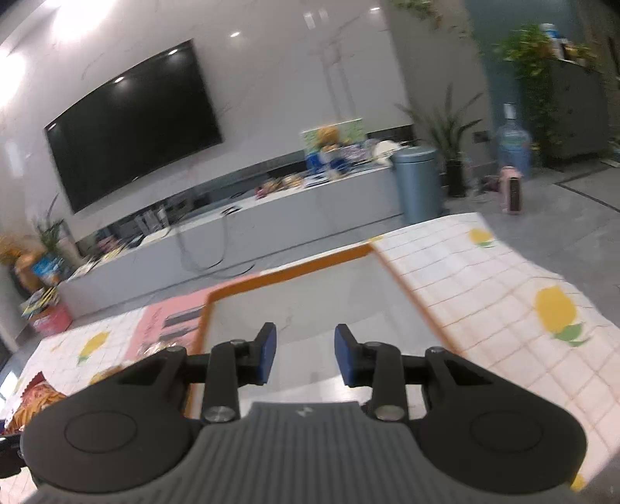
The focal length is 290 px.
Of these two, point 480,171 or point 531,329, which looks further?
point 480,171

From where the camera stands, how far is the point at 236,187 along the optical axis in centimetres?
167.5

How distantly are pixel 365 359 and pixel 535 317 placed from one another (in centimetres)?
31.5

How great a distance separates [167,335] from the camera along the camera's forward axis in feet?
1.536

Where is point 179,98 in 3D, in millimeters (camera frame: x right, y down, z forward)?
(-686, -882, 1288)

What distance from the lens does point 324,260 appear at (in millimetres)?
333

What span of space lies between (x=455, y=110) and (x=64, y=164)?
2576 mm

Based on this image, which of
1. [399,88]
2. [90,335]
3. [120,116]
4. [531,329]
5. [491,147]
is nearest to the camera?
[531,329]

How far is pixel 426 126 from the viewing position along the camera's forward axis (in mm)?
1576

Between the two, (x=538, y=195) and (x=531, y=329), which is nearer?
(x=531, y=329)

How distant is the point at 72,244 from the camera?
5.249ft

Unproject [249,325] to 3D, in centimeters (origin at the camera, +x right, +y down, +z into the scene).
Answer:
(-7.1, 8.0, 35.5)

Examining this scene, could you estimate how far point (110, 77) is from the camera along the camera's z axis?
3.901 feet

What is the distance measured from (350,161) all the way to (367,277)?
4.389 ft

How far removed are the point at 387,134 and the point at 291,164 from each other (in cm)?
62.3

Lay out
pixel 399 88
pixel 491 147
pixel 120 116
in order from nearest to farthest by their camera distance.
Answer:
pixel 120 116, pixel 399 88, pixel 491 147

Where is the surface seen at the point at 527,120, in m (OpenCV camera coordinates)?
(1.744, -1.110, 1.588)

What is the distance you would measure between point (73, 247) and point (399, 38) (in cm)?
262.0

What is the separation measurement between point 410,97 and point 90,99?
6.457 feet

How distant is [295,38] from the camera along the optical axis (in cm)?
129.8

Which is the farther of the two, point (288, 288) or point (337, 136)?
point (337, 136)

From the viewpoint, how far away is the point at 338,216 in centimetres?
154.3

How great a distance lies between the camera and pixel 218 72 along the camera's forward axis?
1.325m
